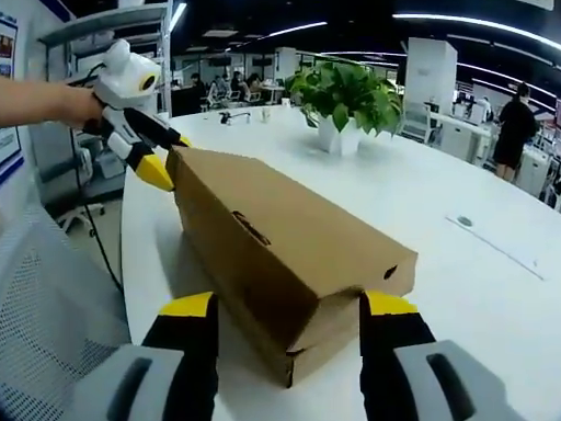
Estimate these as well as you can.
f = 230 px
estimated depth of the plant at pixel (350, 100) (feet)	1.9
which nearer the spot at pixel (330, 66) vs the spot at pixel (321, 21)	spot at pixel (330, 66)
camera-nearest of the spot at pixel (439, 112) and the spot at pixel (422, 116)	spot at pixel (422, 116)
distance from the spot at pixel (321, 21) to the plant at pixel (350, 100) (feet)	16.8
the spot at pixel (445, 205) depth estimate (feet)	1.5
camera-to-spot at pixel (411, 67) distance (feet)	13.1
